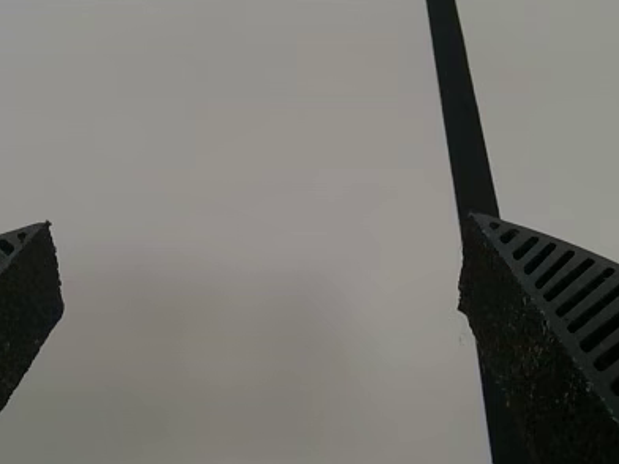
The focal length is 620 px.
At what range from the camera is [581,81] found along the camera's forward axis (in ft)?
1.516

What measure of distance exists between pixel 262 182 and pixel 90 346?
0.143m

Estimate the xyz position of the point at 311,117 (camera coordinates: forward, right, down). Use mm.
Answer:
(429, 1, -79)

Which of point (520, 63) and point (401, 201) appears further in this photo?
point (520, 63)

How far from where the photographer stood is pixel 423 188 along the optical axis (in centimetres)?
39.0

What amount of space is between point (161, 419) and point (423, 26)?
0.366 m

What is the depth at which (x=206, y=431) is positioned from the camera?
288mm

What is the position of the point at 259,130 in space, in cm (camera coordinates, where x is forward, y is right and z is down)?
(42.0, -3.4, -6.8)

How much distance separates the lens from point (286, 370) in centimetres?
30.9

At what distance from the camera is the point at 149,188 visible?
1.259 feet

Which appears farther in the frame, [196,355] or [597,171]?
[597,171]

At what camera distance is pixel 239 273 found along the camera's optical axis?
0.345 metres

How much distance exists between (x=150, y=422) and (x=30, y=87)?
0.915ft

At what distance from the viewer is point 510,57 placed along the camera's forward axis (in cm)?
47.7

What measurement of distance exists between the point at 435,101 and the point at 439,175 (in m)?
0.072

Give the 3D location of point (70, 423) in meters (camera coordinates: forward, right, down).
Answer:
(0.288, -0.113, 0.091)

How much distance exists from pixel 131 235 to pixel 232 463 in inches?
5.82

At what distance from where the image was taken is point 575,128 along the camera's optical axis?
0.430m

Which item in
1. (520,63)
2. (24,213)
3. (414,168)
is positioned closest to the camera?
(24,213)

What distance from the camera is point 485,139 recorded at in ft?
1.377

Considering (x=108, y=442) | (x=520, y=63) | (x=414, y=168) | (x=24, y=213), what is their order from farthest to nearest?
(x=520, y=63)
(x=414, y=168)
(x=24, y=213)
(x=108, y=442)

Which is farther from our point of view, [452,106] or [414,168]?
[452,106]

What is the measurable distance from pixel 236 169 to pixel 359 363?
15.3 centimetres
